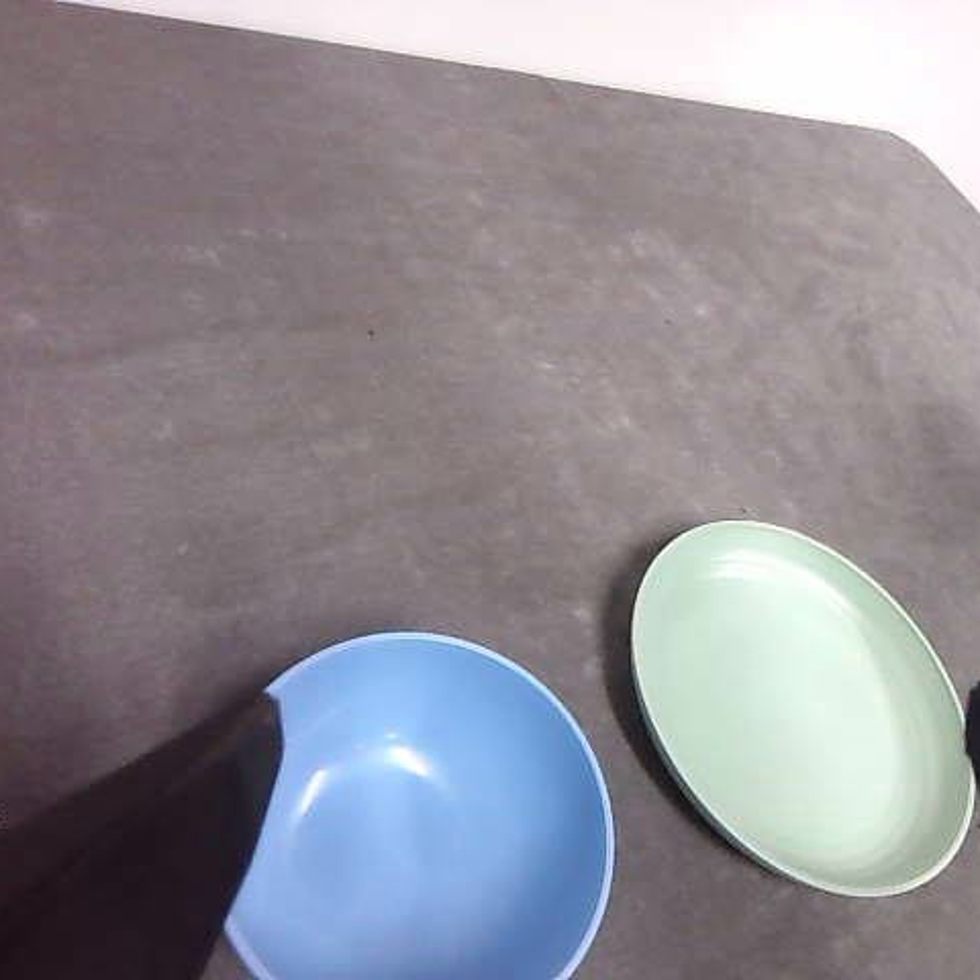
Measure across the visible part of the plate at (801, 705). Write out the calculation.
True size ≈ 19.7 cm
Edges: (653, 561), (950, 858)
Apparent size = √((950 - 653)² + (858 - 561)²) = 420 px
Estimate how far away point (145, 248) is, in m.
0.48
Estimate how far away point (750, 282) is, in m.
0.75
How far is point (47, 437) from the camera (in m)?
0.39
